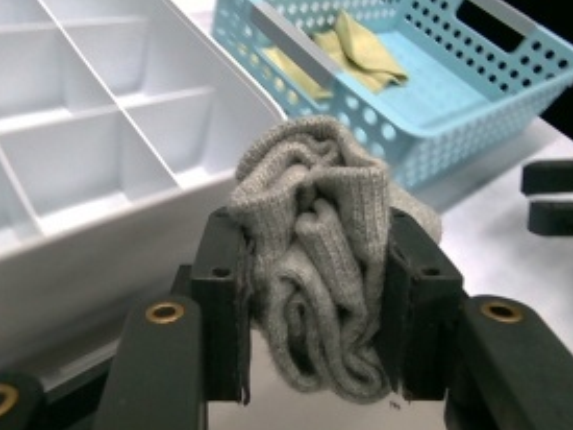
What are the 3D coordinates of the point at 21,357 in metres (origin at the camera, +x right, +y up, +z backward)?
(-0.113, -0.061, -0.186)

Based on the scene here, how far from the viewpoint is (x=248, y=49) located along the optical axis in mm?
327

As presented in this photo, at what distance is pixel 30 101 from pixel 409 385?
11.15 inches

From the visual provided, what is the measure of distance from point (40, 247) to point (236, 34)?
0.792 feet

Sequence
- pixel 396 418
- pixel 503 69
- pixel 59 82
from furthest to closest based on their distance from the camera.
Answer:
1. pixel 503 69
2. pixel 59 82
3. pixel 396 418

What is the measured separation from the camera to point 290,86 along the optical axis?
12.19 inches

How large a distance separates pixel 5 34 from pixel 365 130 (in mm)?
211

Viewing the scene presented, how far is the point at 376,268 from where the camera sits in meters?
0.089

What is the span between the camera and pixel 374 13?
0.495m

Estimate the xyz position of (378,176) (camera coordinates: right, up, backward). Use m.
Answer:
(0.018, 0.008, -0.089)

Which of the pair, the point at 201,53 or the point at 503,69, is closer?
the point at 201,53

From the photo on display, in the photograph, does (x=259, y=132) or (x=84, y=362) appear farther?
(x=259, y=132)

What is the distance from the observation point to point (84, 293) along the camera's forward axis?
0.188 m

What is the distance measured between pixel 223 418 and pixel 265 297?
0.132m

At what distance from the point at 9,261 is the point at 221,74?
0.159m

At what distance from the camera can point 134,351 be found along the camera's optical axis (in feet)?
0.198

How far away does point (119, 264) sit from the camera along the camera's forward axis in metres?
0.187

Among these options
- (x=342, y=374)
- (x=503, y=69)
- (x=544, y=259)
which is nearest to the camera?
(x=342, y=374)

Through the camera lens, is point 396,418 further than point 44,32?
No

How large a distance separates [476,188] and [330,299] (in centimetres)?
32.6

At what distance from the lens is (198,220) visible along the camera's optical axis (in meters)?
0.203

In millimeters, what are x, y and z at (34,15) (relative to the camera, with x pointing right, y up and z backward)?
(-159, 126, -275)

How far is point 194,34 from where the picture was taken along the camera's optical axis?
261 mm
